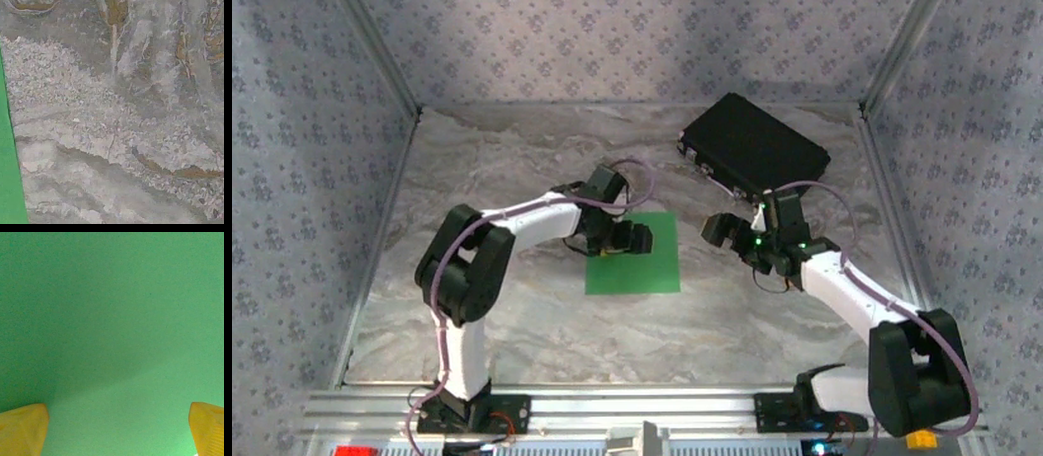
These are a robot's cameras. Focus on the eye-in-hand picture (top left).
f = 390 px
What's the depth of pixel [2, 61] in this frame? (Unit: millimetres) 213 millimeters
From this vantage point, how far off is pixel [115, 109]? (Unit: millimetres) 178 millimeters
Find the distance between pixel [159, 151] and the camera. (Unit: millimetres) 168 millimeters
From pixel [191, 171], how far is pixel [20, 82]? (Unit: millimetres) 102 millimeters
